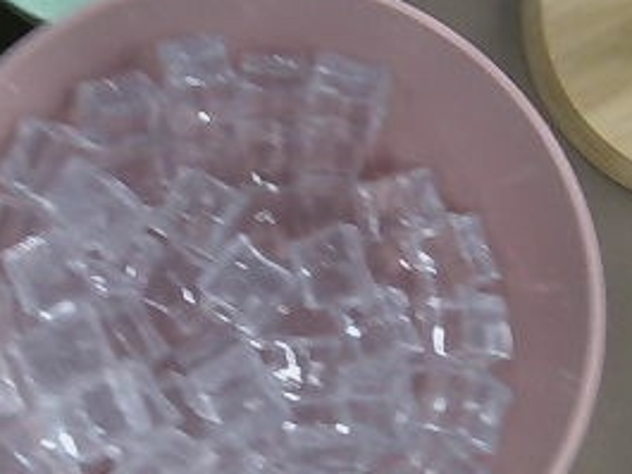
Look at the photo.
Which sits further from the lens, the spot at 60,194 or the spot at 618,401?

The spot at 618,401, by depth.

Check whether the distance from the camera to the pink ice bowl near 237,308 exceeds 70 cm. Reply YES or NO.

NO.

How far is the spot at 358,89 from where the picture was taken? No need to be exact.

Roughly 36 cm from the viewpoint.

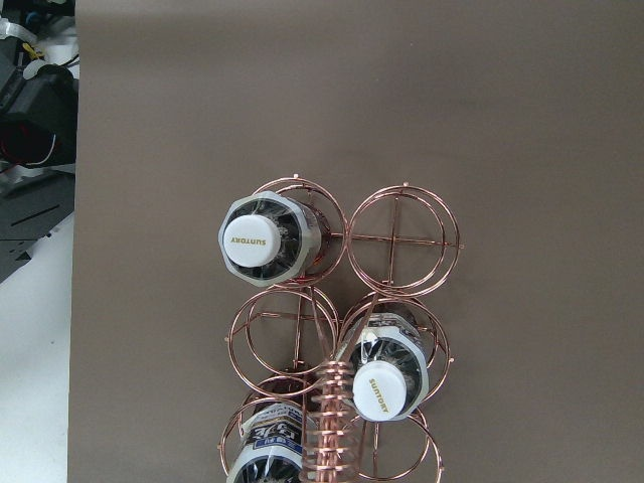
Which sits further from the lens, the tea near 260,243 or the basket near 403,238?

The basket, by depth.

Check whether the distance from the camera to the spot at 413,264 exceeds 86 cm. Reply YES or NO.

NO.

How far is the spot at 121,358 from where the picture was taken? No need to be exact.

Roughly 49 cm from the viewpoint.

